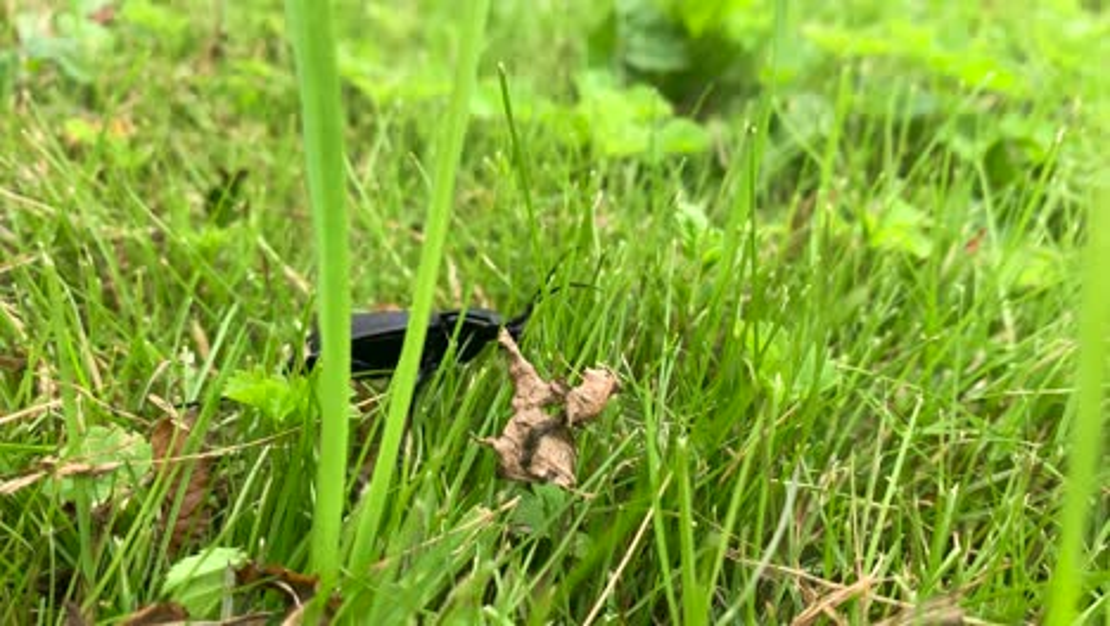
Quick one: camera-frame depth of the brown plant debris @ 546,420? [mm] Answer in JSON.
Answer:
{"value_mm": 226}
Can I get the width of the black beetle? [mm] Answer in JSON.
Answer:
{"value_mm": 8}
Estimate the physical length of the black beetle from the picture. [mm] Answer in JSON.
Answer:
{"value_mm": 27}
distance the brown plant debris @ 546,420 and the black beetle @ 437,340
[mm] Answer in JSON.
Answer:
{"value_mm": 25}
